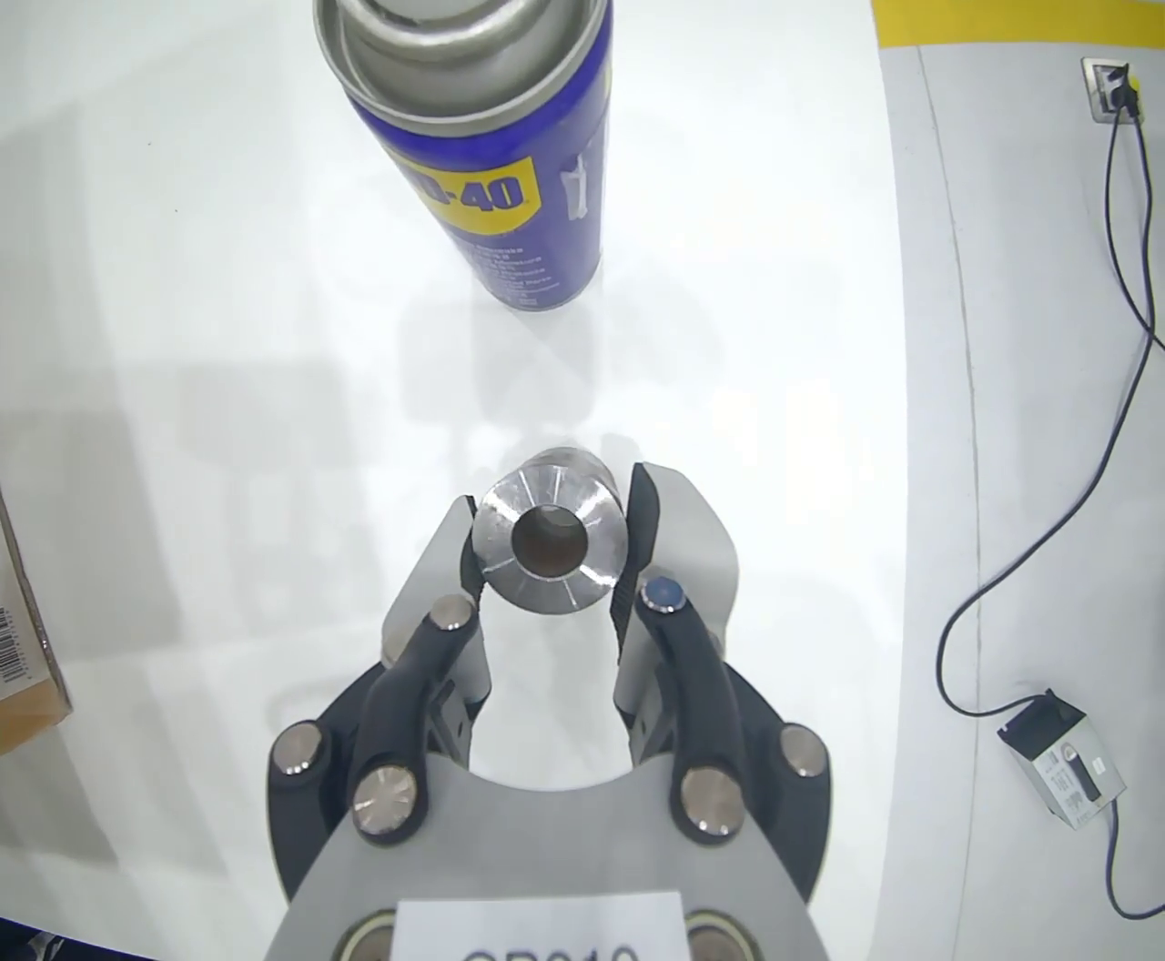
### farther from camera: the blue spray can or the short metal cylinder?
the short metal cylinder

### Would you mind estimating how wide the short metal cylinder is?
3.5 centimeters

